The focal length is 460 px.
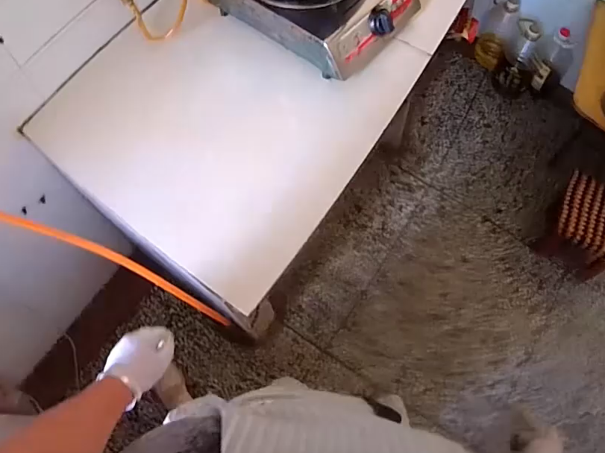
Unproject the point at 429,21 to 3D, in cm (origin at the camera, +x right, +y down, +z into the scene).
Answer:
(28.1, -41.8, 87.4)

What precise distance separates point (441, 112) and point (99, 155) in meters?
1.322

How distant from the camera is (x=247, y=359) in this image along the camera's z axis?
1.350m

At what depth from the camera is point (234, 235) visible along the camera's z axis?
0.762 m

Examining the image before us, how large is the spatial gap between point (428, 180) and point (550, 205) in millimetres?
502

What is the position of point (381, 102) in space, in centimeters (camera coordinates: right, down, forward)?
(14.4, -21.5, 78.8)

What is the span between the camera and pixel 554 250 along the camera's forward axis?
148.0cm

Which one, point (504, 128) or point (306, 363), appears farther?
point (504, 128)

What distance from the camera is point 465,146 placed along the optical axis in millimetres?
1648

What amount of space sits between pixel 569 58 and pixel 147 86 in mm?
1707

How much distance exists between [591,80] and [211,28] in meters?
1.181

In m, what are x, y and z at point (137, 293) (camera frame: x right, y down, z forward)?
(-0.526, 0.228, 1.414)

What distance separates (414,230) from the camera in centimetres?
152.5

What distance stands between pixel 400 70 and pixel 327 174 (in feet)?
0.829

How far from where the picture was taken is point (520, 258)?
1466 millimetres

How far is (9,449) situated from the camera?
308 mm

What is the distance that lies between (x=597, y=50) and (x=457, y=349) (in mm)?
1068

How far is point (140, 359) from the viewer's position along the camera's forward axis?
55.9 cm

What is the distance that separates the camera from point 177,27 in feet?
2.674
